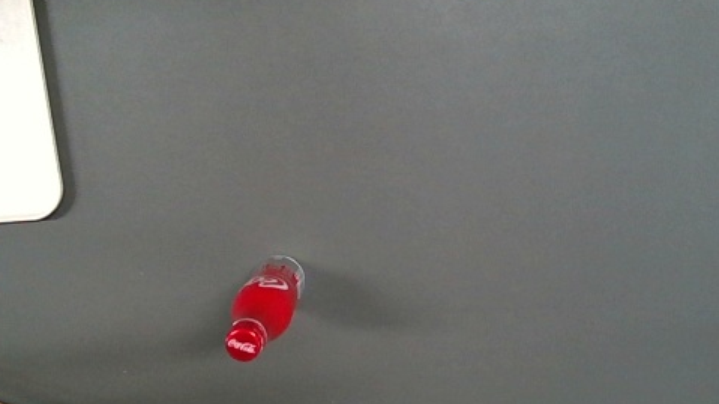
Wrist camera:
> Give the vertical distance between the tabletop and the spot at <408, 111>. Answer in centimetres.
approximately 0.0 centimetres
